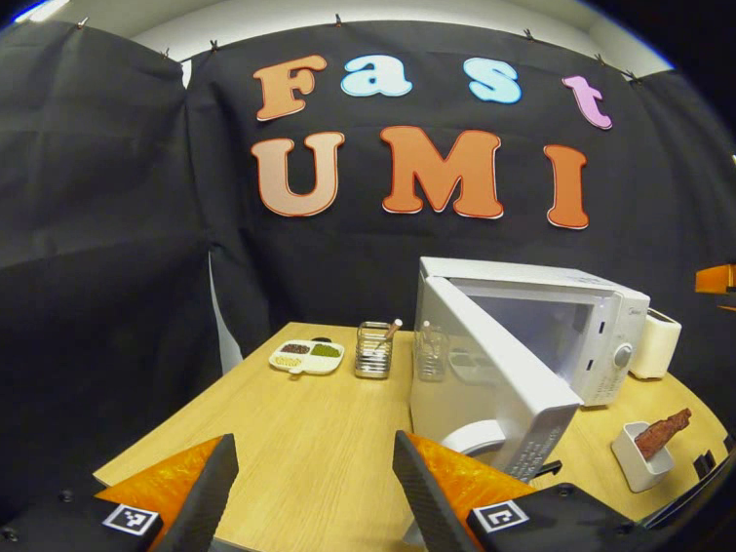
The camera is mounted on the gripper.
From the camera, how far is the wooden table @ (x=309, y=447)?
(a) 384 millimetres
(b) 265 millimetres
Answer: (a)
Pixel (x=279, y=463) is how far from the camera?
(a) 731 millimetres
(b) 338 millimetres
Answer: (b)
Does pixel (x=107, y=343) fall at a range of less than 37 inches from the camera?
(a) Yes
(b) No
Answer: (a)
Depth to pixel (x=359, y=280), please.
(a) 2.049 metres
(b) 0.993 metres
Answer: (b)
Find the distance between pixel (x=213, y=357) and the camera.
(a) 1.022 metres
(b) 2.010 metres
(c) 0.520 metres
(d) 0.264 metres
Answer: (a)
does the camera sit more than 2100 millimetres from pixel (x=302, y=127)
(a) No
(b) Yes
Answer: (a)
